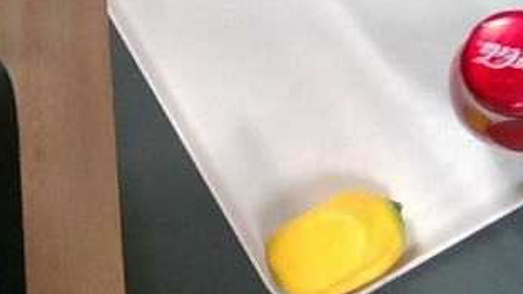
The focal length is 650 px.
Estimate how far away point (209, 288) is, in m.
0.426
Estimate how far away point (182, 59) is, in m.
0.436
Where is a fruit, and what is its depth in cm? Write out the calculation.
Pixel: (331, 251)
Opposite edges: (275, 278), (400, 215)
Apparent size = sqrt((400 - 275)^2 + (278 - 215)^2) = 140 px
True size ≈ 7.8 cm
Distance from the camera = focal length * true size / apparent size = 650 * 7.8 / 140 = 36.2 cm
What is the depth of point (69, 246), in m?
0.210
